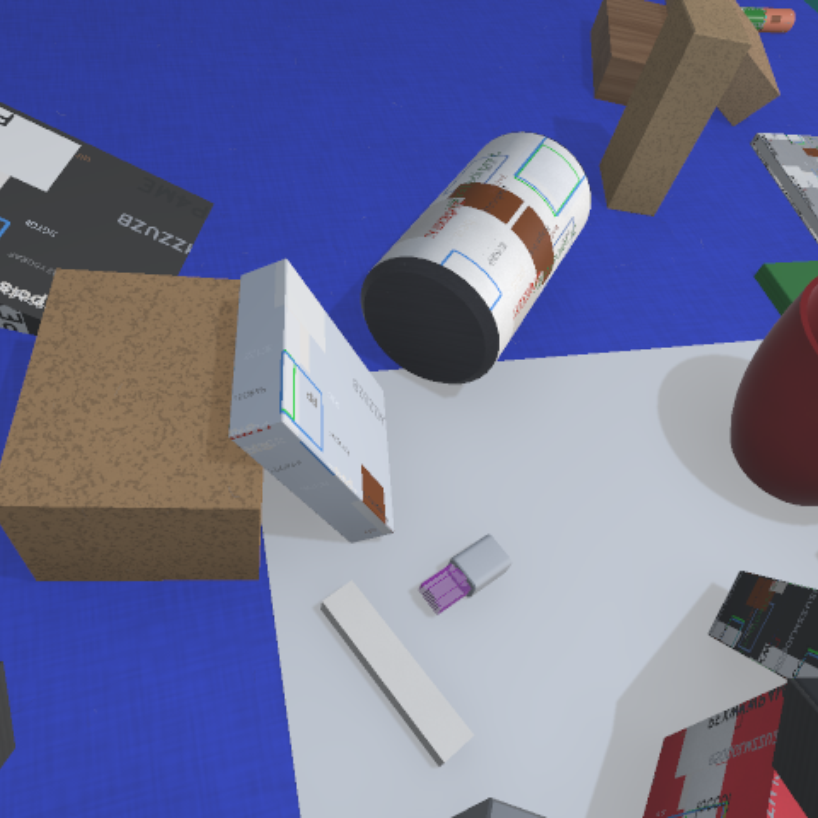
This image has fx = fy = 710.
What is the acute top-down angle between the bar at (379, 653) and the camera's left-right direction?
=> 49°
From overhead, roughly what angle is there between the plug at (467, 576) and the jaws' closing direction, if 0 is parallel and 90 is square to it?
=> 37°
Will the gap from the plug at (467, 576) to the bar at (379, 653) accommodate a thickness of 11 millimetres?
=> yes
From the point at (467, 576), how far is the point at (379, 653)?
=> 43 millimetres
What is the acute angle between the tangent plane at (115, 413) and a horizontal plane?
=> 0°
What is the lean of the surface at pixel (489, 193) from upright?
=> 81°
